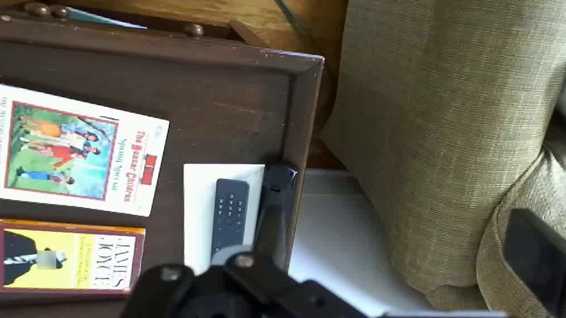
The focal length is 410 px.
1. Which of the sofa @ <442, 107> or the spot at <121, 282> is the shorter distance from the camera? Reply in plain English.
Between the sofa @ <442, 107> and the spot at <121, 282>, the lens is nearest to the spot at <121, 282>.
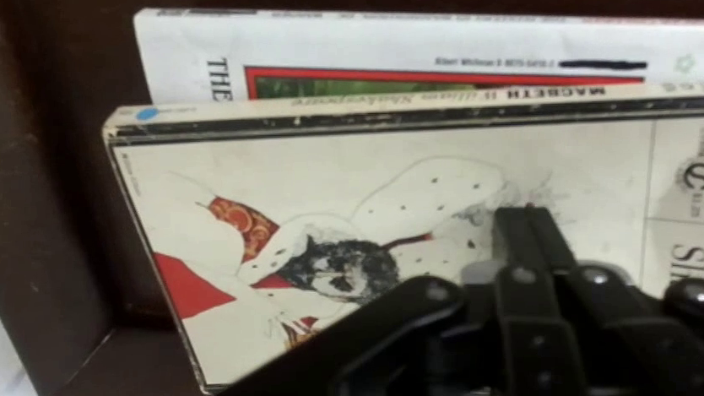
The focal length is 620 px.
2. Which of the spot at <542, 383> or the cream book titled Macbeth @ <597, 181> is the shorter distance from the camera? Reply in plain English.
Between the spot at <542, 383> and the cream book titled Macbeth @ <597, 181>, the lens is nearest to the spot at <542, 383>.
